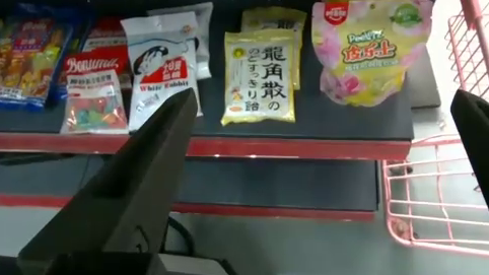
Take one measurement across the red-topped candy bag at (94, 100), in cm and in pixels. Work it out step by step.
Physical size ≈ 16.0 cm
Opposite edges: (94, 50), (94, 133)
Apparent size = 133 - 50 = 83 px
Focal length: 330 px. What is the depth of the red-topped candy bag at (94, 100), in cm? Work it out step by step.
Distance = focal length * physical size / apparent size = 330 * 16.0 / 83 = 63.6 cm
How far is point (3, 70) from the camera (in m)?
0.633
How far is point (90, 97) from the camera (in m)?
0.606
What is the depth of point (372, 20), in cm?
47.2
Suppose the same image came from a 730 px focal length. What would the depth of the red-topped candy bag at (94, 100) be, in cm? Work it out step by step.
Distance = focal length * physical size / apparent size = 730 * 16.0 / 83 = 140.7 cm
